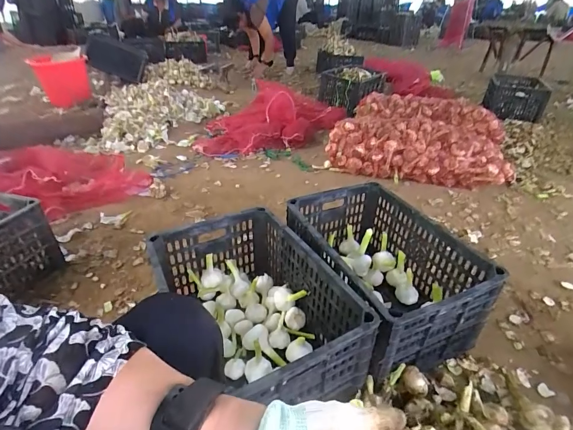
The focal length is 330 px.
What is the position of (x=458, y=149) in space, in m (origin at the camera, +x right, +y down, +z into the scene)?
(0.662, -0.252, 1.284)

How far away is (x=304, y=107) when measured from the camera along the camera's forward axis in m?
2.250

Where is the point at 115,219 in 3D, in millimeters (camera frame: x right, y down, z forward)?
(-613, 18, 1196)

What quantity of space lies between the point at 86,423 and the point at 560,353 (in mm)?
948

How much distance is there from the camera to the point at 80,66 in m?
1.638

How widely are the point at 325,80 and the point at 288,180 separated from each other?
100.3cm

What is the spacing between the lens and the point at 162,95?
1811mm

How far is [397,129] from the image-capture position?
1349 millimetres

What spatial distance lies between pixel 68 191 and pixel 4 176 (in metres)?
0.190

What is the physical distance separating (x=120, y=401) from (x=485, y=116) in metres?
1.752

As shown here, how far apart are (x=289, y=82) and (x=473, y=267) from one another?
2.391 m

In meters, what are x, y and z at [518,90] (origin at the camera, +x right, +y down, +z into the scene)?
(1.343, -0.723, 1.935)

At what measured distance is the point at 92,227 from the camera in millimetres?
1140

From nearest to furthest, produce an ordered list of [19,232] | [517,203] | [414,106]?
[19,232] < [517,203] < [414,106]

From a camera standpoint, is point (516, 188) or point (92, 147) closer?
point (516, 188)

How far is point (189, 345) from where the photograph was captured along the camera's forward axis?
0.359m

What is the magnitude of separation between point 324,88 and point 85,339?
7.158ft

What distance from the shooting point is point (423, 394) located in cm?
64.1

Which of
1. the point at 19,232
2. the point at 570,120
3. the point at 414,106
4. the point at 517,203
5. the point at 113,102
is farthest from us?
the point at 570,120

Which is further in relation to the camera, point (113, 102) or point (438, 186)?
point (113, 102)

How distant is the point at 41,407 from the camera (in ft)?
0.776

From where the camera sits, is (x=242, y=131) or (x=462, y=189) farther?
(x=242, y=131)

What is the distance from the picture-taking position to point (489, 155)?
127.7 cm
